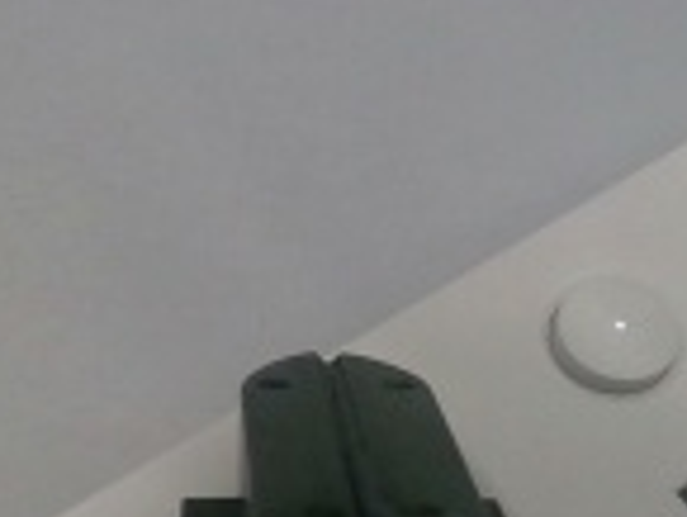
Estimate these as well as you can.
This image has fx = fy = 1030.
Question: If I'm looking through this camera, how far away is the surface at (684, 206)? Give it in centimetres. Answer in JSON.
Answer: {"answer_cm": 13.5}

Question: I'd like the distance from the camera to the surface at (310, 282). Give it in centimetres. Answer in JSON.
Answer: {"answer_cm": 16.2}

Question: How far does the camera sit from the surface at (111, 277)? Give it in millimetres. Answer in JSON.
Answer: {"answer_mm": 159}

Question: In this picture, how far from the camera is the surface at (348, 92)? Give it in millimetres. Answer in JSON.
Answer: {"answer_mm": 184}

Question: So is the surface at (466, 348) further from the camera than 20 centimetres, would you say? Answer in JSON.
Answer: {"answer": false}

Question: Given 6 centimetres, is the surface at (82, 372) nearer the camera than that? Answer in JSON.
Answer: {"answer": false}

